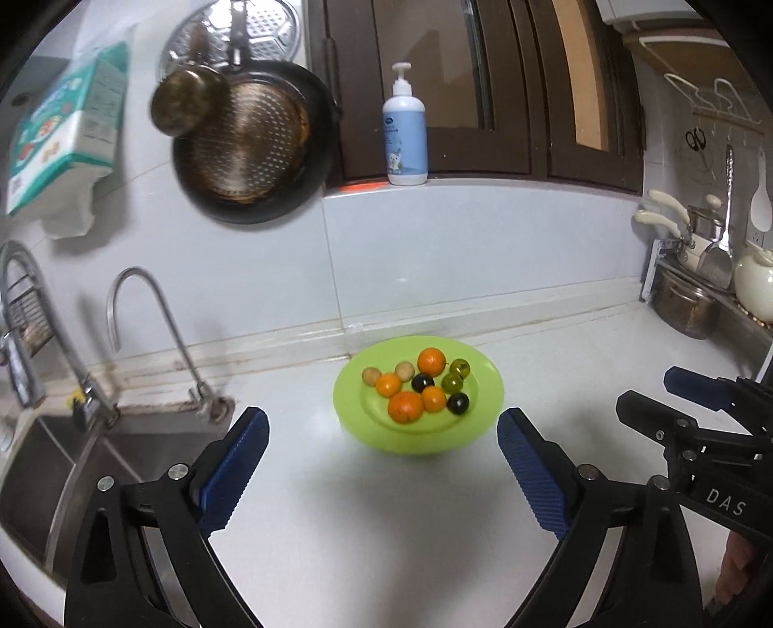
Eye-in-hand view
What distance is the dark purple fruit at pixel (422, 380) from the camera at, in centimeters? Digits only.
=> 36.7
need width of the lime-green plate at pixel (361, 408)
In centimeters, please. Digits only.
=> 21.5
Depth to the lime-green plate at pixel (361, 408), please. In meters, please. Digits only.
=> 0.354
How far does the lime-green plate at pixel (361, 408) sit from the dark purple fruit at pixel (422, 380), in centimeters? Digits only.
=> 8.5
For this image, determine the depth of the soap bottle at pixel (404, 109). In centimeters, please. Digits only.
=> 31.3
